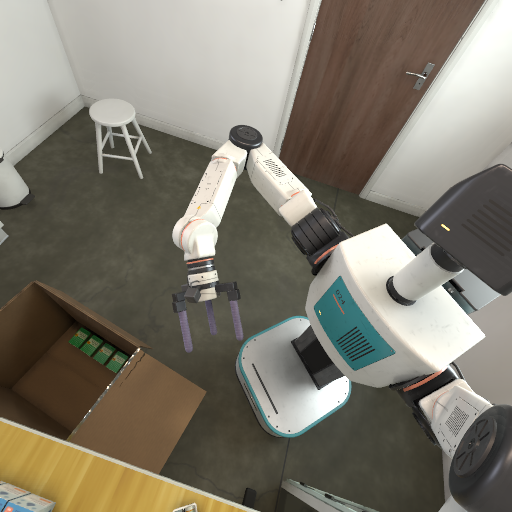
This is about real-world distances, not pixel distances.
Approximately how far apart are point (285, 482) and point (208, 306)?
1159mm

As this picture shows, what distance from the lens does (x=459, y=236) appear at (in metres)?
0.39

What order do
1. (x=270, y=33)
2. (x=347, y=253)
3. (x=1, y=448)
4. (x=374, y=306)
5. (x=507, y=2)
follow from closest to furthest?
(x=374, y=306)
(x=347, y=253)
(x=1, y=448)
(x=507, y=2)
(x=270, y=33)

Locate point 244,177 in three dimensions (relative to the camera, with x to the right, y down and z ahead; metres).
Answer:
(-0.099, -0.676, 2.489)

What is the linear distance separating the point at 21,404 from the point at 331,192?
2.46 meters

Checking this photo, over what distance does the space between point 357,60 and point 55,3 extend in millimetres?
2118

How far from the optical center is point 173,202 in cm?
222.7

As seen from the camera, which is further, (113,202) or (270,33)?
(113,202)

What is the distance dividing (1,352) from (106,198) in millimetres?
1222

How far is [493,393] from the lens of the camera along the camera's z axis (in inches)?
56.42

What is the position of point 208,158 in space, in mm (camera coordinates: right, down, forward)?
(-418, -858, 2544)

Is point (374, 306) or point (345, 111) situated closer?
point (374, 306)

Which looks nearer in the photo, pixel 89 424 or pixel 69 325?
pixel 89 424

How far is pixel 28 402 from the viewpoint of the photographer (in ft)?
4.62

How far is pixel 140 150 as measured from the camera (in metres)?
2.47

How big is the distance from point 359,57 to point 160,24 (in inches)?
52.25

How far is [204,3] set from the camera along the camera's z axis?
1.77 metres

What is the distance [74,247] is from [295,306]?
4.950 ft

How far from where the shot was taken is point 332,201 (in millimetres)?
2502

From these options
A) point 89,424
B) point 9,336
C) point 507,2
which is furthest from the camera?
point 507,2

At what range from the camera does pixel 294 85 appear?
6.526ft

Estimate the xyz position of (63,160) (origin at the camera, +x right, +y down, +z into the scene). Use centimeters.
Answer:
(-151.6, -75.2, 227.7)

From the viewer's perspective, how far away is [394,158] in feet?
7.27
